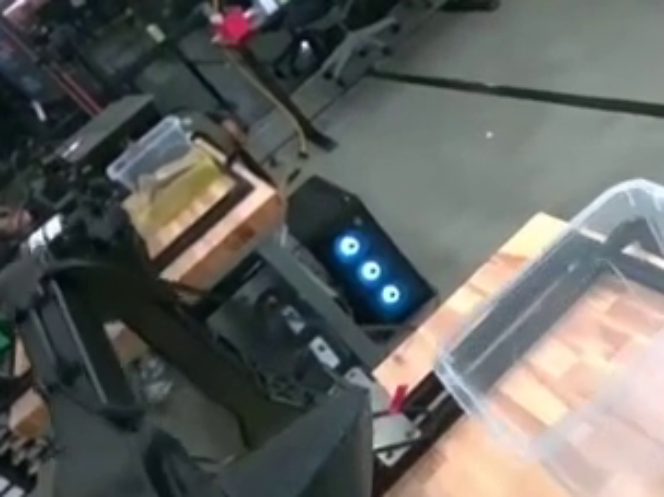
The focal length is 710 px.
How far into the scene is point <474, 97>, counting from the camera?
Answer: 3.759 m
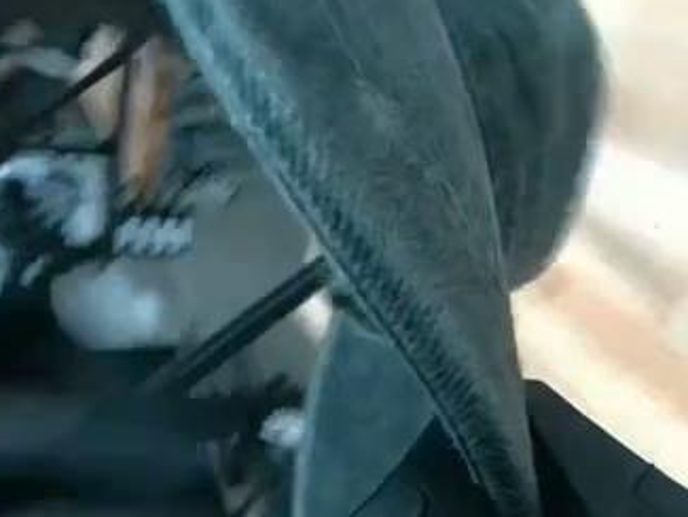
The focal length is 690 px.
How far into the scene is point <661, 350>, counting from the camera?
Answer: 0.424 m
